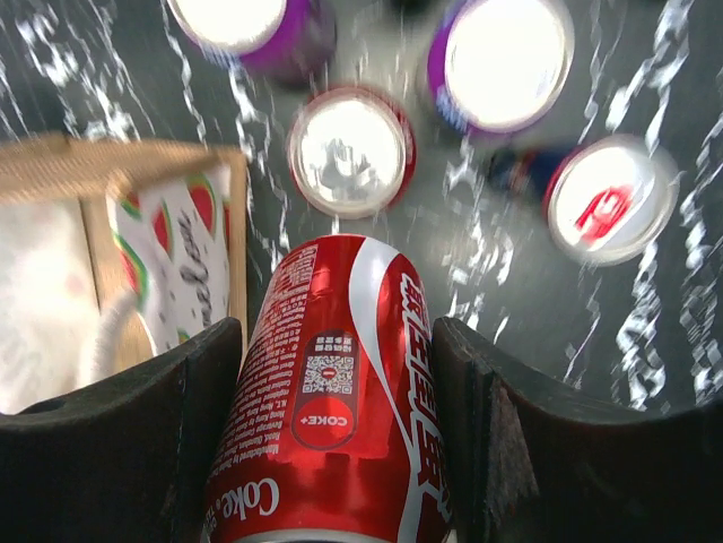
* **range delta the spot at <147, 139> minus the red Coke can @ <339, 419>:** 23.1 cm
* **distance the red Coke can @ <339, 419> to the spot at <147, 139>:** 30.6 cm
* **camera range to the spot at <122, 140>:** 32.5 cm
* **true distance the spot at <462, 489> to the spot at <122, 140>:** 33.3 cm
* **the spot at <51, 415> observed depth:** 6.5 cm
* **line length the spot at <357, 415> to the spot at <107, 312>:** 14.1 cm
* **distance from the spot at <51, 415> to the spot at <608, 183>:** 20.1 cm
